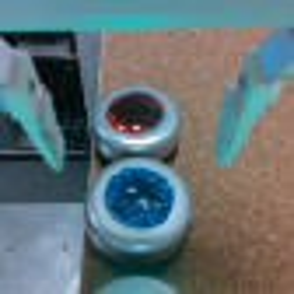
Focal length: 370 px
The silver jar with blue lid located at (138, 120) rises 4 centimeters from the work surface.
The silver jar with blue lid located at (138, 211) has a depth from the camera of 22 centimeters.
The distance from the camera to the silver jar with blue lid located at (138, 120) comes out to 27 centimeters.
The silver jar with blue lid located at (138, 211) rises 5 centimeters from the work surface.
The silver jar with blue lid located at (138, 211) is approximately 6 centimeters in width.
